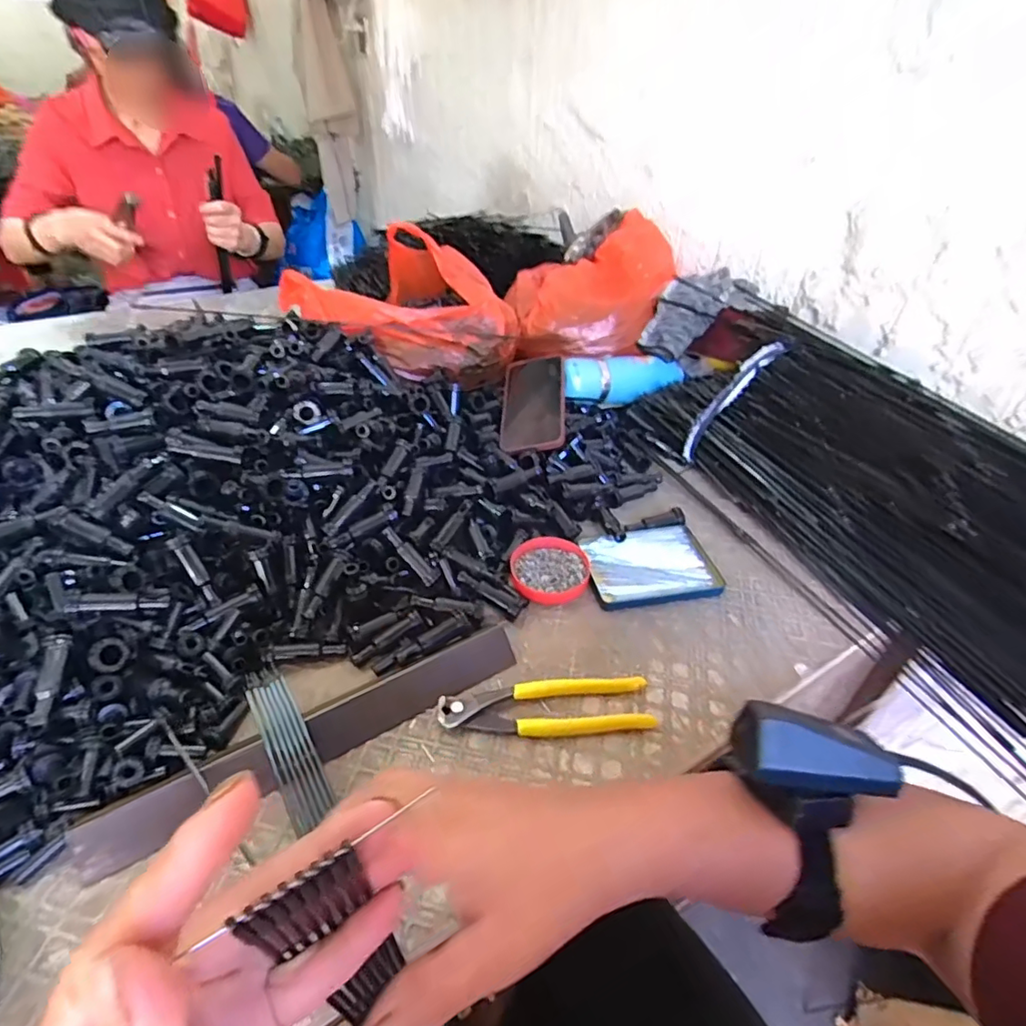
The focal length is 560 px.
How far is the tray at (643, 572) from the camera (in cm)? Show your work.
Edge pixels: (591, 580), (711, 562)
Actual size across the view ≈ 12.3 cm
Size in the image = sqrt((711 - 591)^2 + (580 - 562)^2) = 121 px
Depth = focal length * actual size / size in the image = 560 * 12.3 / 121 = 56.9 cm
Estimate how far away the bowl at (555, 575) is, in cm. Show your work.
Edge pixels: (509, 571), (591, 571)
Actual size across the view ≈ 8.0 cm
Size in the image = 591 - 509 = 82 px
Depth = focal length * actual size / size in the image = 560 * 8.0 / 82 = 54.6 cm
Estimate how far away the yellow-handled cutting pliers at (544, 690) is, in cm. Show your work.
Edge pixels: (437, 703), (645, 689)
Actual size across the view ≈ 16.3 cm
Size in the image = sqrt((645 - 437)^2 + (703 - 689)^2) = 208 px
Depth = focal length * actual size / size in the image = 560 * 16.3 / 208 = 43.9 cm
